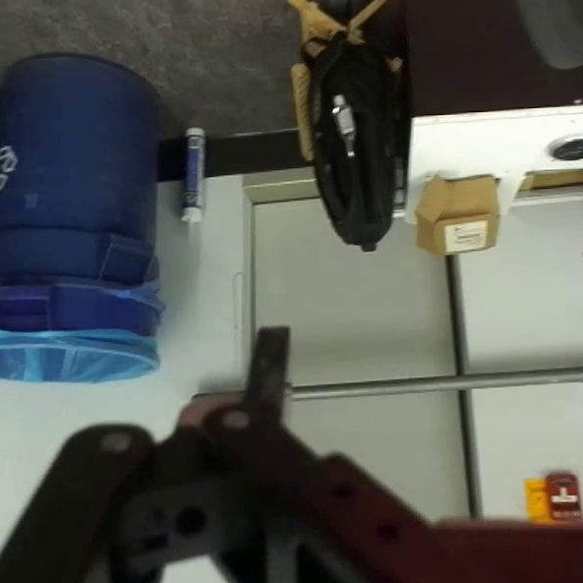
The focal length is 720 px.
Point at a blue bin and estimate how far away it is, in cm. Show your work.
Position in the image: (68, 210)
Edges: (47, 381), (71, 53)
Size in pixels = sqrt((71 - 47)^2 + (381 - 53)^2) = 329 px
Real size ≈ 103.0 cm
Distance = focal length * real size / size in pixels = 720 * 103.0 / 329 = 225.4 cm
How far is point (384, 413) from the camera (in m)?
2.431
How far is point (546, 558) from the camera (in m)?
0.091
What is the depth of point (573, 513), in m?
2.146
